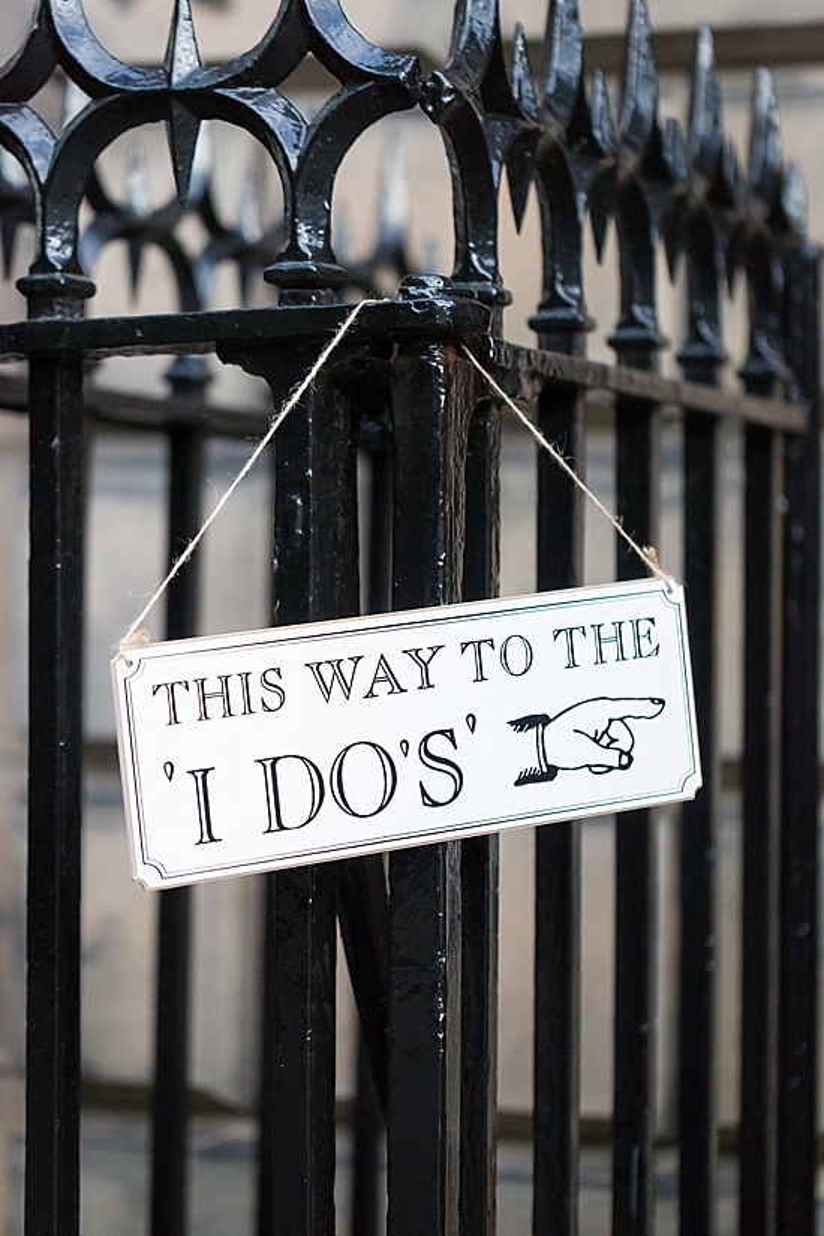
Measure how far the spear-shaped finial at 704,107 and the white hanging sign at 405,728 are from each other.

40.6 cm

Estimate depth: the spear-shaped finial at 704,107.

97.3 cm

How far is the white hanging sign at 405,728 from me, looking through this camera?

71.3 cm

How far is the surface at 150,104 from me, looking through this camera?

74.8 cm

Which of these two is further from the camera: the surface at 553,953, the surface at 152,706?

The surface at 553,953

